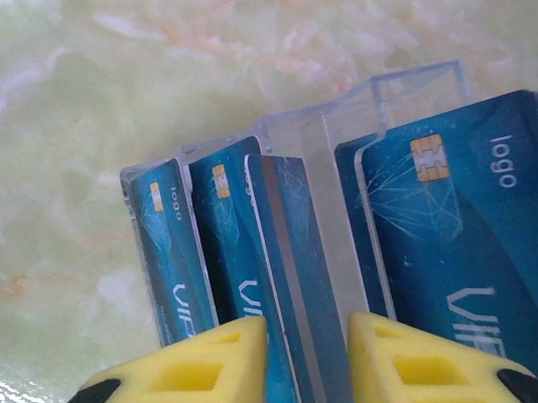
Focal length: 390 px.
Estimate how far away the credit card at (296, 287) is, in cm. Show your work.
Real size ≈ 1.7 cm
Edges: (276, 292), (329, 280)
Size in the image = √((329 - 276)² + (292 - 280)²) = 54 px
Distance = focal length · real size / size in the image = 390 · 1.7 / 54 = 12.3 cm
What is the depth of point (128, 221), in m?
0.171
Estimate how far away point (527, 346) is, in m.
0.088
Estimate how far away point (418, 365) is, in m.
0.072
